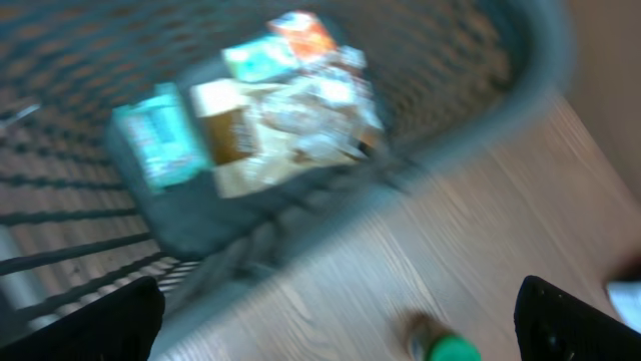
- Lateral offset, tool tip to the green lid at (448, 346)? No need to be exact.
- 6in to the right
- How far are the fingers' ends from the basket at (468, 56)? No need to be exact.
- approximately 11in
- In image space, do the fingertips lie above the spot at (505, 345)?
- yes
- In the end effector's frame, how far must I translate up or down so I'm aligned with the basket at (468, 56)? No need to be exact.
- 2in up
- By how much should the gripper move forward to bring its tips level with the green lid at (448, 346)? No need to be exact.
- approximately 8in
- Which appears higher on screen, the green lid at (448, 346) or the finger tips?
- the finger tips
